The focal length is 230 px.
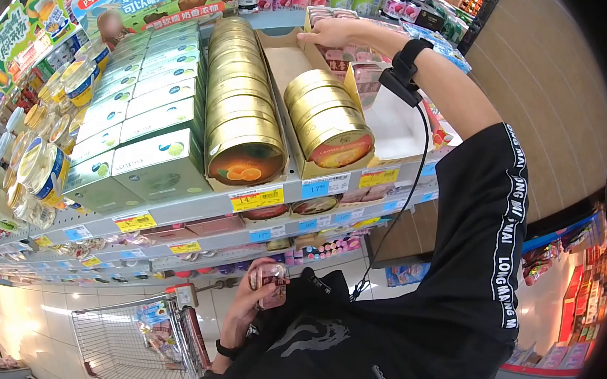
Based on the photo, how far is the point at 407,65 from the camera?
23.0cm

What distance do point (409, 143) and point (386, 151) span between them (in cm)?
6.1

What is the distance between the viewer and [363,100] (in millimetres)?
366

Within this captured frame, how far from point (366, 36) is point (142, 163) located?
0.321 m

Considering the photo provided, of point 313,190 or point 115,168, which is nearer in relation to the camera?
point 115,168

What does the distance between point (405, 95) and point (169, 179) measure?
0.340 metres

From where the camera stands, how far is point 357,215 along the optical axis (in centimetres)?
57.1

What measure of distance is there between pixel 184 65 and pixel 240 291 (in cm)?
42.9

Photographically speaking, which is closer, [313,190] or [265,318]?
[313,190]

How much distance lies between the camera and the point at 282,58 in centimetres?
43.8

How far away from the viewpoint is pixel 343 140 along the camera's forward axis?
0.865 ft

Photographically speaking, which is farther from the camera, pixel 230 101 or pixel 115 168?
pixel 230 101

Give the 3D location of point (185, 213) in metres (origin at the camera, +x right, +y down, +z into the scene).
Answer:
(-0.188, 0.038, 0.323)

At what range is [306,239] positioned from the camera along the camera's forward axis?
3.250ft

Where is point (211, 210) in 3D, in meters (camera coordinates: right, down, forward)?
(-0.145, 0.033, 0.335)

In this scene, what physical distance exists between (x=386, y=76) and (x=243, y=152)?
23.4cm

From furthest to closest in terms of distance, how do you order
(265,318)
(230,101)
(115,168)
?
(265,318) → (230,101) → (115,168)

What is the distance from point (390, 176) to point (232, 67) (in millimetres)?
322

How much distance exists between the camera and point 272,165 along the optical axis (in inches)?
11.47

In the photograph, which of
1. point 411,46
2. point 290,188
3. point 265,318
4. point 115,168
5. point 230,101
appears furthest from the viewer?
point 265,318

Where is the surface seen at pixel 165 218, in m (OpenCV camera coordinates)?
(-0.223, 0.046, 0.312)

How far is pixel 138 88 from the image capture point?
243mm

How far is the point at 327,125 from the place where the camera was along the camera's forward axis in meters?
0.256
